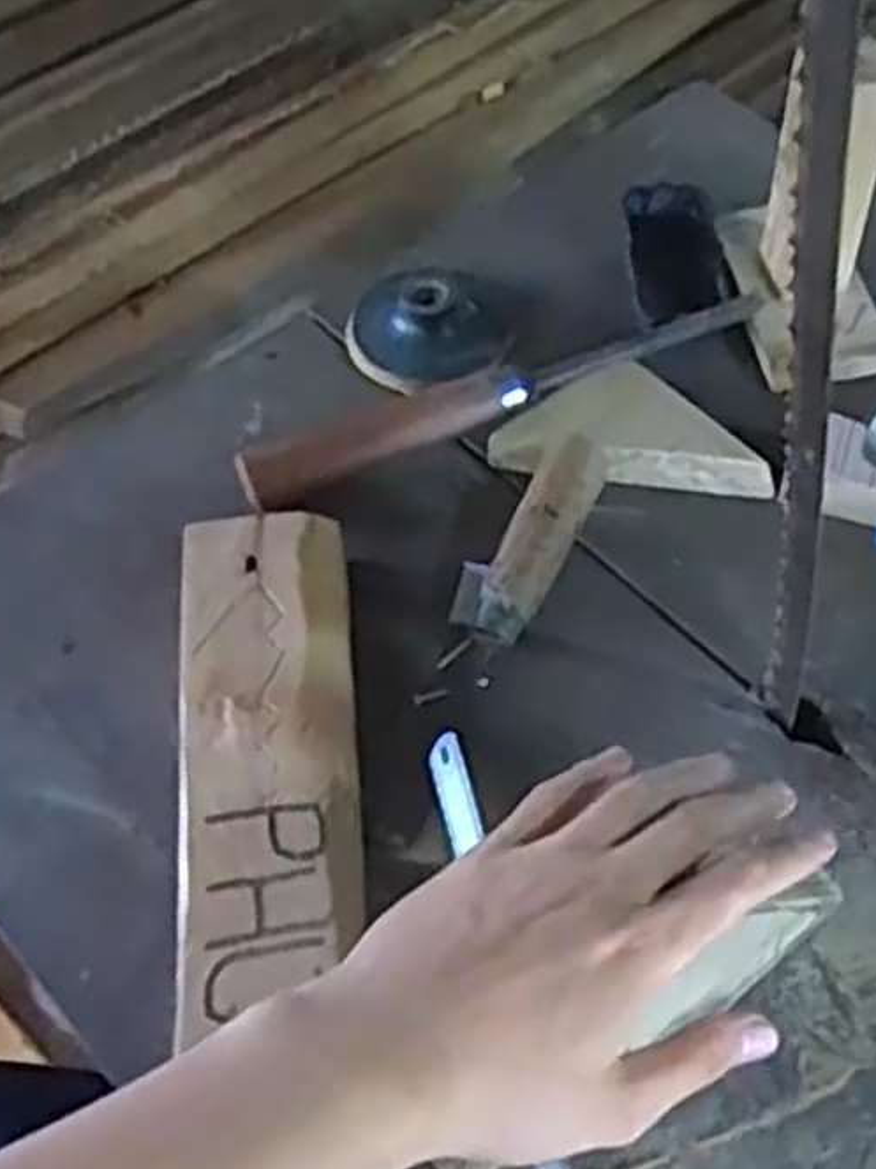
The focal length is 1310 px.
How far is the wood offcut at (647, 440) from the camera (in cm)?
68.4
